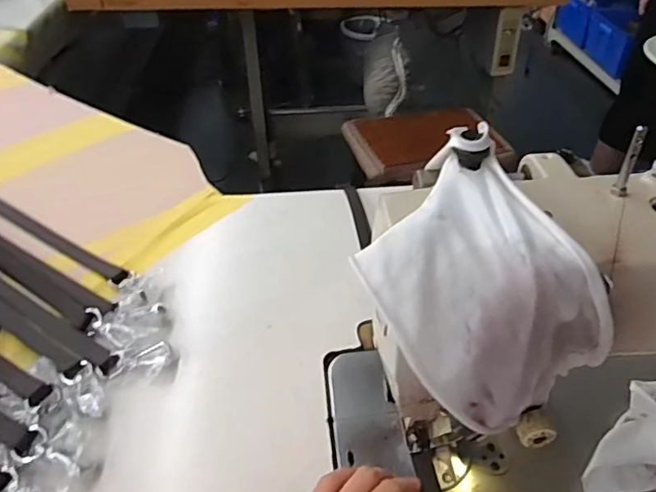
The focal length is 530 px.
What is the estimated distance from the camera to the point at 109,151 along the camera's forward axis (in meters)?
0.721

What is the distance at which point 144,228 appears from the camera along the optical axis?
0.600 m

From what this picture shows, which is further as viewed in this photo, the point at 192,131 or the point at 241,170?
the point at 192,131

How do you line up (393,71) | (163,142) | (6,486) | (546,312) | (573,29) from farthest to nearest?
(573,29)
(393,71)
(163,142)
(6,486)
(546,312)

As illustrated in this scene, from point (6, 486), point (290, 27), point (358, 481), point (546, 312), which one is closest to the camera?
point (546, 312)

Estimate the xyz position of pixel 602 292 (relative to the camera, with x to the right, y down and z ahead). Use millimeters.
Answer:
(114, 19, 211)

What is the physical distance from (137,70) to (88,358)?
7.834 ft

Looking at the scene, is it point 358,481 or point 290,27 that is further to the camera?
point 290,27

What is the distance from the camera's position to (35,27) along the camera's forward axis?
1.114 meters

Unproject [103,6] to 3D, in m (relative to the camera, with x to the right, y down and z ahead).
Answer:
(-0.496, -0.541, 1.226)

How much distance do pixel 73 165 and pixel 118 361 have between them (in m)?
0.341

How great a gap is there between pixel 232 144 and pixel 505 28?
1.145 m

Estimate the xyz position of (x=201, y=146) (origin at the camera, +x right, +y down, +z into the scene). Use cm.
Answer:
(-48.0, -39.6, 212.5)

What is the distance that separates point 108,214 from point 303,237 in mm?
223

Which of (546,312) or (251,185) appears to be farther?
(251,185)

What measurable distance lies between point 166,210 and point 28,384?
244 millimetres

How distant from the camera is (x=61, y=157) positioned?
2.361ft

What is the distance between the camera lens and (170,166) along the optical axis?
683 millimetres

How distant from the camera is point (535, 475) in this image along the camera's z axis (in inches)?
15.31

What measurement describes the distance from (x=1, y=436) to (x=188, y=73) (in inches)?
94.00

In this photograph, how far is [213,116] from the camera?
2.283m

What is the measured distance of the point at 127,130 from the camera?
0.766m

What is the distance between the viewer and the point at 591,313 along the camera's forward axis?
0.216 metres
